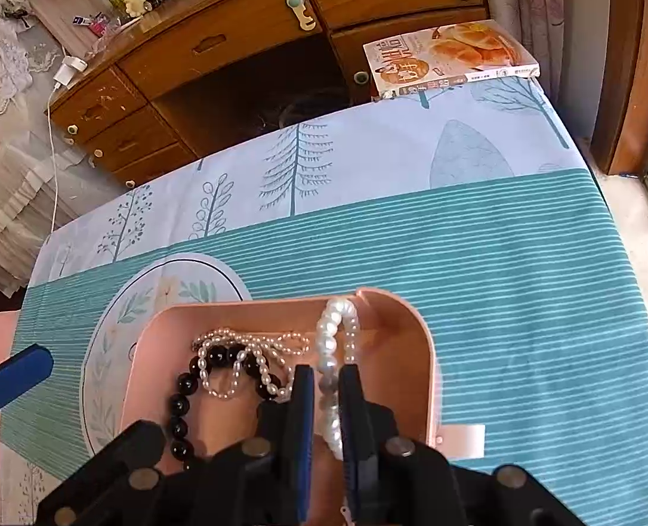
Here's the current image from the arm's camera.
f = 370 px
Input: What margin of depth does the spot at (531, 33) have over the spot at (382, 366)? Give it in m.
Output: 0.366m
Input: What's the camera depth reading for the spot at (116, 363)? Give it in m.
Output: 0.270m
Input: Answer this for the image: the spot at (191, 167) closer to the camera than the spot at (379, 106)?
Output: no
